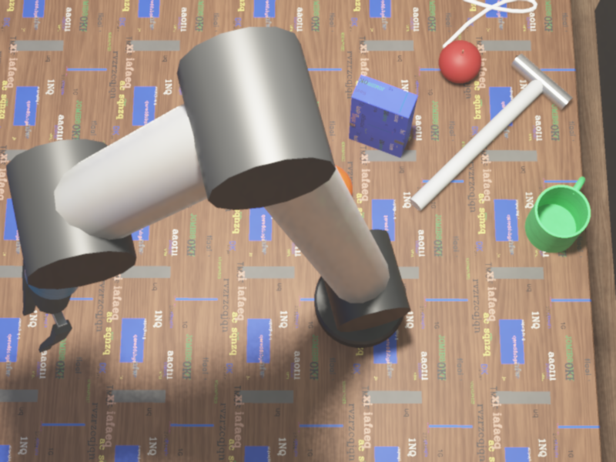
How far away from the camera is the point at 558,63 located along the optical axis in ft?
6.009

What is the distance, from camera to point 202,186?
94.7 centimetres

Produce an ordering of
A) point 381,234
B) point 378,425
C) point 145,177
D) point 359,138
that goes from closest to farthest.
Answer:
point 145,177, point 381,234, point 378,425, point 359,138

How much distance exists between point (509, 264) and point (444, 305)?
12.1 centimetres

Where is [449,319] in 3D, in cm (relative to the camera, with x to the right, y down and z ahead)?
(21.6, 13.5, 171.4)

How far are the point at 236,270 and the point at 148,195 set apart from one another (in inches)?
30.36

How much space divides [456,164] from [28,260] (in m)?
0.868

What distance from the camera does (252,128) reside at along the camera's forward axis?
0.867 m

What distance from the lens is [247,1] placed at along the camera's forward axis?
1869mm

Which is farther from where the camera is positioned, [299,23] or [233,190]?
[299,23]

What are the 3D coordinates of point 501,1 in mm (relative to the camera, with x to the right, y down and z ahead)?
(321, -380, 1857)

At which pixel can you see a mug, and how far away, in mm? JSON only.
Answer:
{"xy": [557, 218], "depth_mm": 1753}

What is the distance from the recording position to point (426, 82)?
1.825 m

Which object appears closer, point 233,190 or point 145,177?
point 233,190

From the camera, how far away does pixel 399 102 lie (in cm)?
163.2

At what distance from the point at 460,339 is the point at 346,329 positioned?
0.702 feet

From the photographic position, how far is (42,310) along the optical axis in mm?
1254

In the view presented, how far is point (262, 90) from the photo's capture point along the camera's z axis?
2.873ft
